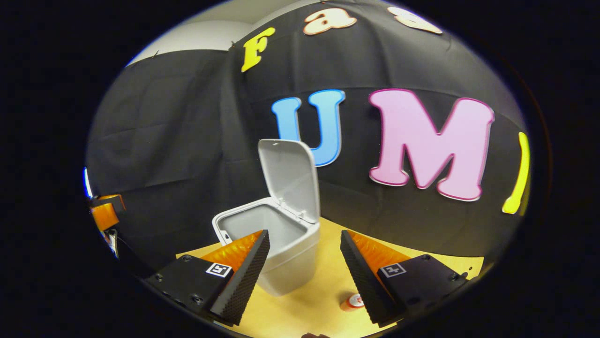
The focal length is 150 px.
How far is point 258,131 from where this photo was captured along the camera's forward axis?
69.7 cm

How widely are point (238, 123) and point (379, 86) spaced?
24.01 inches

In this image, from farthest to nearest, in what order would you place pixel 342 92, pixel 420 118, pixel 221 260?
1. pixel 342 92
2. pixel 420 118
3. pixel 221 260

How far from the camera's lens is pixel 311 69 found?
16.26 inches

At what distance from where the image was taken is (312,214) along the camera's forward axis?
0.285 meters

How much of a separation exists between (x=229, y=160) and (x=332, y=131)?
0.543 m

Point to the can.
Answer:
(352, 302)

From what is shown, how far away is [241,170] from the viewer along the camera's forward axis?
2.355 feet

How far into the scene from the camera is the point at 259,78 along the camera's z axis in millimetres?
557

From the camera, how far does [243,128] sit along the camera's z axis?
656mm

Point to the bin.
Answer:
(276, 244)

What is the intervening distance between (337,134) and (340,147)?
0.050 meters

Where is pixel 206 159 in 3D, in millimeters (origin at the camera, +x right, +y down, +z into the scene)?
(-530, -83, 712)

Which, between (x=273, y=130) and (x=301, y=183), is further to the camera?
(x=273, y=130)

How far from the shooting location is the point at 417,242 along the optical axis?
0.362m

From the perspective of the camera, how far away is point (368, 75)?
1.026 feet

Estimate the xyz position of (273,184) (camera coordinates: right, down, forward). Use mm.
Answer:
(-67, 31, 362)

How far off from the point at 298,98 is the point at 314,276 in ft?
2.346

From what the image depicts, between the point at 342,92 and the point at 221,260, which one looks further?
the point at 342,92
